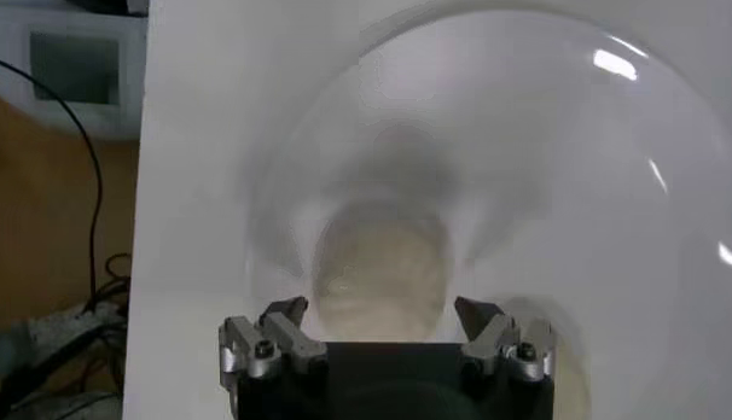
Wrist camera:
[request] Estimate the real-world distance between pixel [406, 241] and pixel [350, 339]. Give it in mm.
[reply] 73
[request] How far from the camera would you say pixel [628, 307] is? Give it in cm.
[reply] 26.0
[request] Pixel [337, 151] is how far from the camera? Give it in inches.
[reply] 9.7
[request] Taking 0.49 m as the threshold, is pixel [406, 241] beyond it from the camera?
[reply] No
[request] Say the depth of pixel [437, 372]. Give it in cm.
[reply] 14.7
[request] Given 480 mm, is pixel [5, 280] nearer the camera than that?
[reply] No
